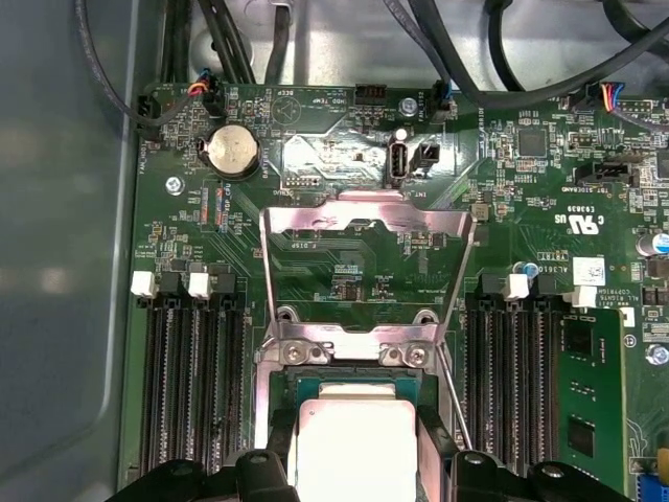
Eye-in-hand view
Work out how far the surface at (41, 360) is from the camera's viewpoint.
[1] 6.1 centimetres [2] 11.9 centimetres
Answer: [2] 11.9 centimetres
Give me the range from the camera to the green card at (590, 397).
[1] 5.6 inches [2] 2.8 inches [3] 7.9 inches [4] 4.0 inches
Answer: [1] 5.6 inches
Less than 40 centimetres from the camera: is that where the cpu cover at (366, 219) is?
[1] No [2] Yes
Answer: [2] Yes
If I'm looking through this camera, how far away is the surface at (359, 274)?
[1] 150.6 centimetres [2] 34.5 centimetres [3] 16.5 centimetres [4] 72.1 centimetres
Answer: [3] 16.5 centimetres
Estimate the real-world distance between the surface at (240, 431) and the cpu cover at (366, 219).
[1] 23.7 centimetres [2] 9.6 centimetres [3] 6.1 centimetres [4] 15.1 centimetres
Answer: [2] 9.6 centimetres
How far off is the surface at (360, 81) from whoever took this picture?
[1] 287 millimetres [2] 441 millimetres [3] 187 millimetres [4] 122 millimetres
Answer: [3] 187 millimetres
